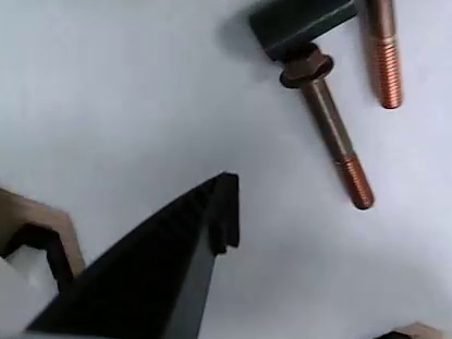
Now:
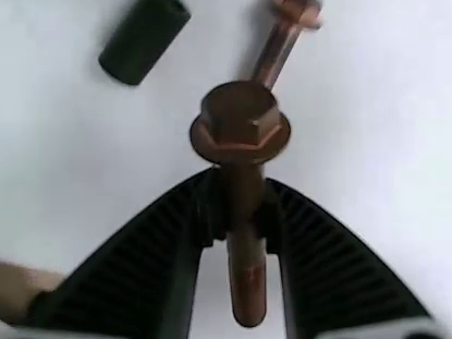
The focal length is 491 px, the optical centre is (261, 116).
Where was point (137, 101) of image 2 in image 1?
[200, 21]
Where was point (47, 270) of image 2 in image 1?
[42, 200]
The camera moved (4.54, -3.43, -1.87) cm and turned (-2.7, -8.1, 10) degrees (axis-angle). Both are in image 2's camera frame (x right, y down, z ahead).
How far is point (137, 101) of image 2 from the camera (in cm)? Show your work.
Match in image 1: (200, 21)
Lens distortion: small
With the camera's turn undone = (200, 21) rotated by (2.7, 8.1, -10) degrees = (252, 4)
Disparity in x = 252 - 137 = 115 px
Pixels from centre = 252 - 261 = -9 px
Depth = (focal length × move right - pixels from centre × move ahead) / disparity = (491 × 4.54 - (-9) × (-1.87)) / 115 = (2229.14 - 16.83) / 115 = 2212.31 / 115 = 19.2 cm
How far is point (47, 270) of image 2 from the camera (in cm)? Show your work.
Match in image 1: (42, 200)
Lens distortion: small
With the camera's turn undone = (42, 200) rotated by (2.7, 8.1, -10) degrees = (136, 202)
Disparity in x = 136 - 47 = 89 px
Pixels from centre = 136 - 261 = -125 px
Depth = (focal length × move right - pixels from centre × move ahead) / disparity = (491 × 4.54 - (-125) × (-1.87)) / 89 = (2229.14 - 233.75) / 89 = 1995.39 / 89 = 22.4 cm
